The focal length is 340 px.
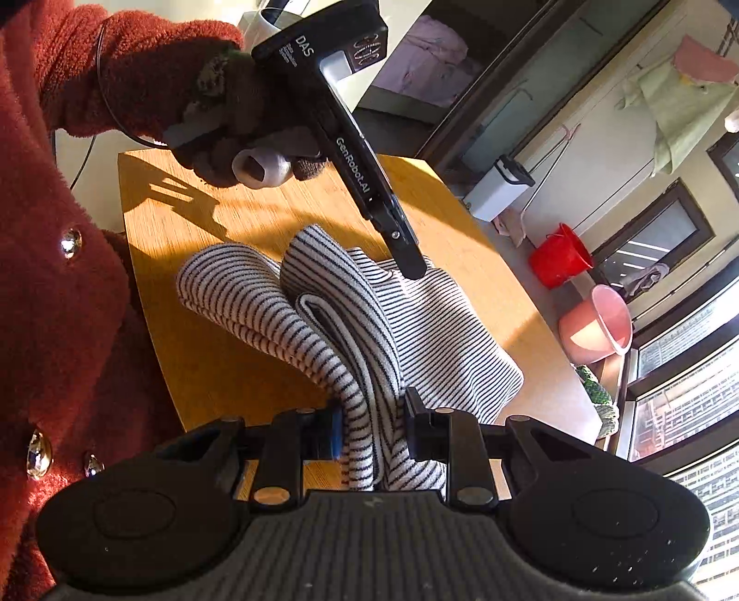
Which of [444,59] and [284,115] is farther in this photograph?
[444,59]

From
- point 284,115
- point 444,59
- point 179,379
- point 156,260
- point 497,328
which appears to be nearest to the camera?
point 284,115

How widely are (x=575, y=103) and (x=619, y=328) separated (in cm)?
145.9

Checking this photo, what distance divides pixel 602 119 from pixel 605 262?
37.87 inches

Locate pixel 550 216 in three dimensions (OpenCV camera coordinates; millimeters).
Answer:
(1183, -658, 2036)

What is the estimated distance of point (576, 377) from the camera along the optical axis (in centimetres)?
51.9

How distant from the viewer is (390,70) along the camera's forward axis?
1.55m

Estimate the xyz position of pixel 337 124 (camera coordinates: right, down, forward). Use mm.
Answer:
(-21, -109, 176)

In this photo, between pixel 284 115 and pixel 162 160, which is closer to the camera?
pixel 284 115

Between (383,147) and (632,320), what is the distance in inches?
76.79

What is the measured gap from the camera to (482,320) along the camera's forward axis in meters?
0.45

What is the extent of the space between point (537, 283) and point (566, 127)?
104.1cm

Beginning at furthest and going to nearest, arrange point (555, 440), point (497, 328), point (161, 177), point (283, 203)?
1. point (497, 328)
2. point (283, 203)
3. point (161, 177)
4. point (555, 440)

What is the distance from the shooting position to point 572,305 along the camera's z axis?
202.6 cm

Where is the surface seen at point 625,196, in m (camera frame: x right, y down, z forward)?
(1.613, -0.759, 1.693)

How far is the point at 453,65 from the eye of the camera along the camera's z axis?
66.44 inches

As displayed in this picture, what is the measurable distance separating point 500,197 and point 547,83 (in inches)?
34.85

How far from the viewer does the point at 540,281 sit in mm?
1973

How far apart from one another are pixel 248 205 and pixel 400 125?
201.4cm

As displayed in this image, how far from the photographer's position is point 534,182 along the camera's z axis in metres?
1.77

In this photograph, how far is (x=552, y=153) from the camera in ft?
5.79

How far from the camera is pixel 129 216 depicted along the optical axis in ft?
0.84

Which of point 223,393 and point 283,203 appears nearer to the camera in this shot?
point 223,393
